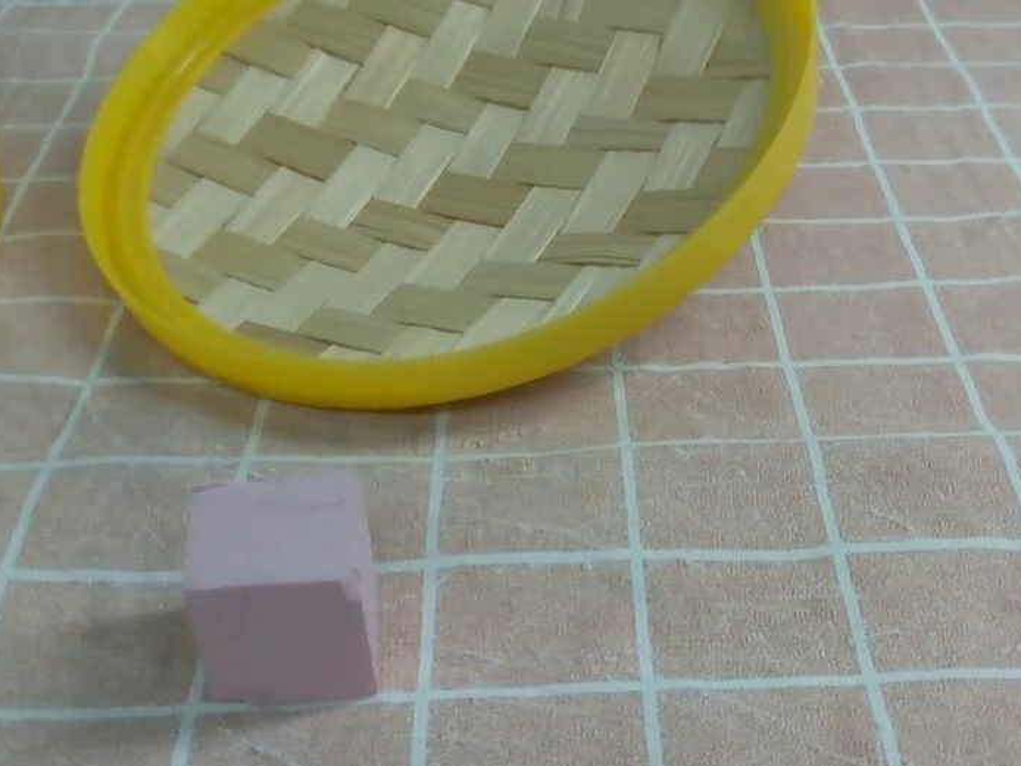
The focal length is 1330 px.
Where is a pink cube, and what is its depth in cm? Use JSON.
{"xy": [281, 588], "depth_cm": 23.8}
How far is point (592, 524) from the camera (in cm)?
30.2
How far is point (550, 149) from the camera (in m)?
0.369
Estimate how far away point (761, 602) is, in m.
0.281
